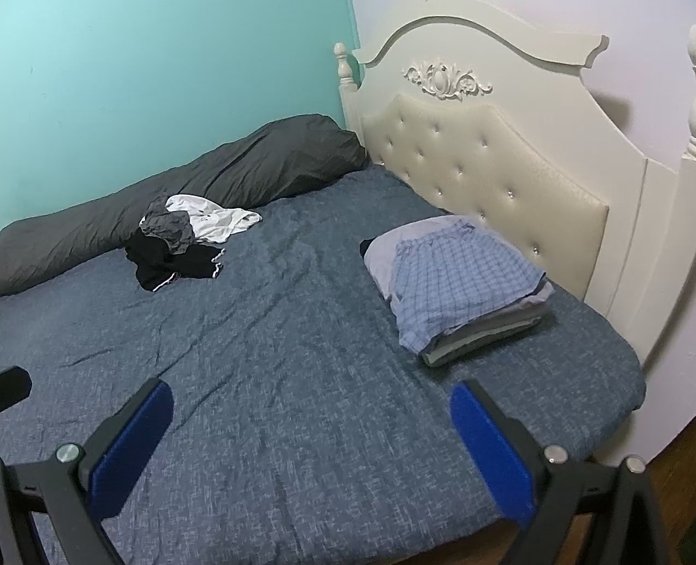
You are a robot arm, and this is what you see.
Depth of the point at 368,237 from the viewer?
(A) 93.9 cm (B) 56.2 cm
(A)
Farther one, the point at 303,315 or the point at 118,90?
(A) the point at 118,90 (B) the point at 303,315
(A)
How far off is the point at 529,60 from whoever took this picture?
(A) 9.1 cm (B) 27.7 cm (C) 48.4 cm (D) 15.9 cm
(C)
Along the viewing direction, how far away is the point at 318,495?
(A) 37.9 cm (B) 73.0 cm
(A)
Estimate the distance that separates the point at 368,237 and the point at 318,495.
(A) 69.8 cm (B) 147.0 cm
(A)
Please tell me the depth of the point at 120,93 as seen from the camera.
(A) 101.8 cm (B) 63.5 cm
(A)
